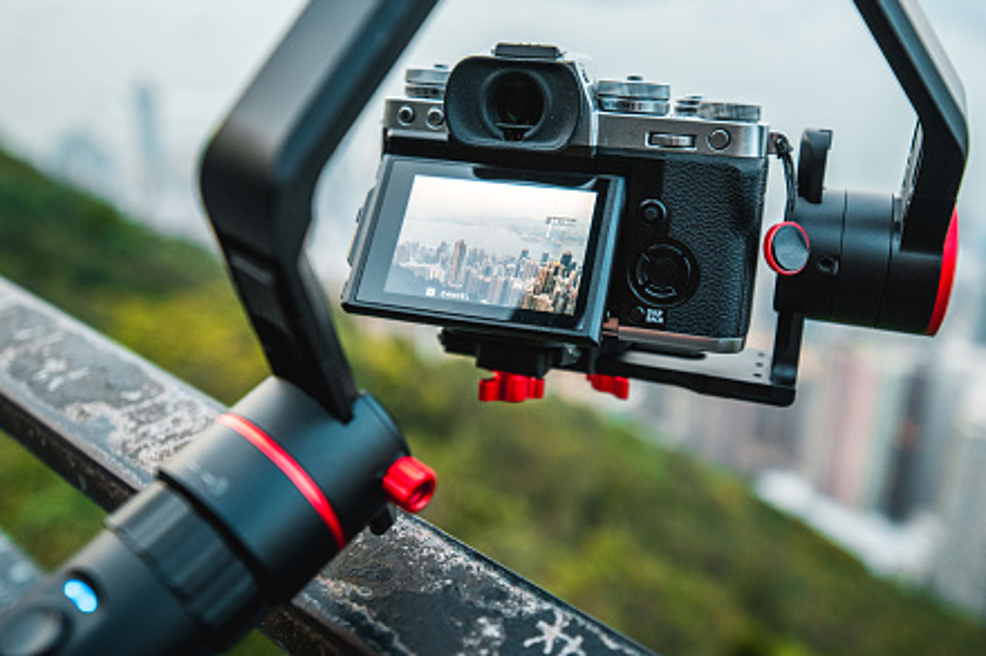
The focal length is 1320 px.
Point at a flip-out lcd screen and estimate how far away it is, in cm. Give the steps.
Position in the image: (487, 247)
Edge pixels: (357, 245), (610, 251)
Size in pixels = √((610 − 357)² + (251 − 245)²) = 253 px
Physical size ≈ 8.2 cm
Distance from the camera = focal length × physical size ÷ size in pixels = 1320 × 8.2 ÷ 253 = 42.8 cm
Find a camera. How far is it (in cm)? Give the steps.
Position in the image: (563, 211)
Edge pixels: (370, 193), (756, 225)
Size in pixels = √((756 − 370)² + (225 − 193)²) = 387 px
Physical size ≈ 12.8 cm
Distance from the camera = focal length × physical size ÷ size in pixels = 1320 × 12.8 ÷ 387 = 43.7 cm
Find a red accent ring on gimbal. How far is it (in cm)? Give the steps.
Position in the image: (287, 471)
Edge pixels: (231, 413), (346, 542)
Size in pixels = √((346 − 231)² + (542 − 413)²) = 173 px
Physical size ≈ 4.5 cm
Distance from the camera = focal length × physical size ÷ size in pixels = 1320 × 4.5 ÷ 173 = 34.3 cm
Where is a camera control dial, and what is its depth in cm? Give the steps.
Position in the image: (633, 97)
Edge pixels: (597, 92), (668, 99)
Size in pixels = √((668 − 597)² + (99 − 92)²) = 71 px
Physical size ≈ 2.4 cm
Distance from the camera = focal length × physical size ÷ size in pixels = 1320 × 2.4 ÷ 71 = 44.6 cm
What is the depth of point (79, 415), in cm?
45.8
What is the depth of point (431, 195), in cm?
43.7
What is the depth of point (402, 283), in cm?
43.0
